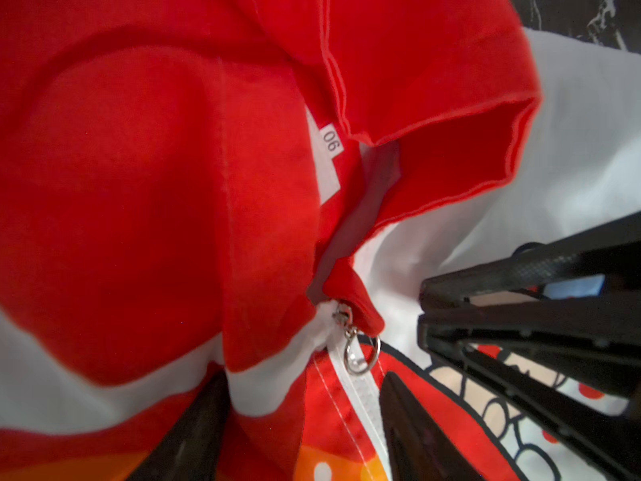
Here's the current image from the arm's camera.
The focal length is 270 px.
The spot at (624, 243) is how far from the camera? The distance between the lens and the spot at (624, 243) is 0.088 m.
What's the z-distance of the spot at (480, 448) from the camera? Measured from the camera, the spot at (480, 448) is 0.147 m away.
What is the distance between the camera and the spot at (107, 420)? The spot at (107, 420) is at a depth of 0.079 m.
